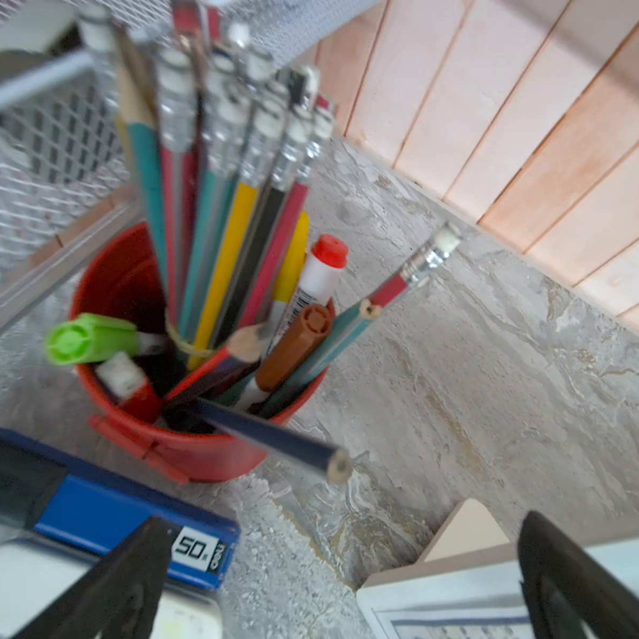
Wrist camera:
- Would shoving the blue stapler at (88, 497) leftward bring it closer to the middle of the picture?
- No.
- If a laser pointer's dot moved from the blue stapler at (88, 497) to the red pencil cup at (184, 442) on a screen displaying this picture, would it travel right or left?
- Right.
- Would a small leftward step of the gripper, as seen by the wrist camera, shrink its side-to-side gap to the red pencil cup at (184, 442)?
- Yes.
